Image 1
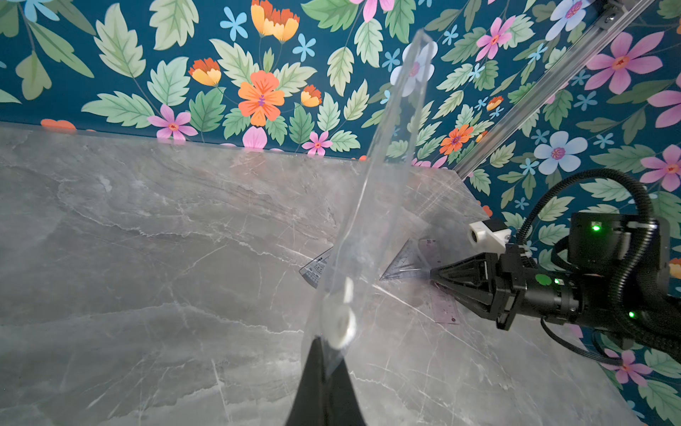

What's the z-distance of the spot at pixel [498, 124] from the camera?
60.3 cm
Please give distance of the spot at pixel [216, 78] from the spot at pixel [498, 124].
64.9 cm
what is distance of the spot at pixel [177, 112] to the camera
35.2 cm
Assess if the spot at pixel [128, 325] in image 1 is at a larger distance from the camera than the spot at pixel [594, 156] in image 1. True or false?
False
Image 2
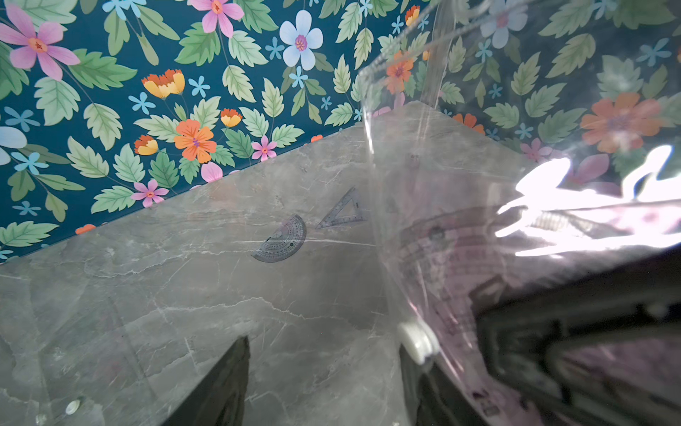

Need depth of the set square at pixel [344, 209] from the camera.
41.3 cm
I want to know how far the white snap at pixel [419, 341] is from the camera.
7.4 cm
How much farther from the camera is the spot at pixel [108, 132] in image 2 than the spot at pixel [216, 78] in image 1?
6.3 cm
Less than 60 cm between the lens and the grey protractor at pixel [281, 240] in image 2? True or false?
True
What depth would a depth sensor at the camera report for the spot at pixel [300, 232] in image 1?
35.0 cm
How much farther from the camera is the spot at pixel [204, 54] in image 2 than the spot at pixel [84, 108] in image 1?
8.5 cm
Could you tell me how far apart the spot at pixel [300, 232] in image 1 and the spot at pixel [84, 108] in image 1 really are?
32.3 cm
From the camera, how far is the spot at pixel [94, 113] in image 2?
37.9 cm
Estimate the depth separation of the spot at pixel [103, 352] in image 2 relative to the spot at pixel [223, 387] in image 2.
22.6 cm
